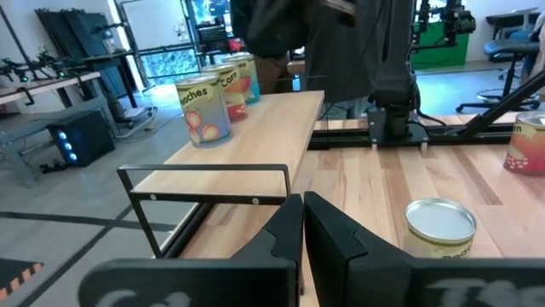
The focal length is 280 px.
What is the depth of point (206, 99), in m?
0.387
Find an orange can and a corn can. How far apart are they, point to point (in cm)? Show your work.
Orange can: pixel (524, 159), depth: about 47.5 cm
Corn can: pixel (227, 71), depth: about 45.8 cm
Gap across the image: about 53.4 cm
Depth gap = 47.5 - 45.8 = 1.7 cm
Total distance = sqrt(gap across the image^2 + depth gap^2) = sqrt(53.4^2 + 1.7^2) = 53.4 cm
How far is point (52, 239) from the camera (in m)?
1.847
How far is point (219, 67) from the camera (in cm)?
46.4
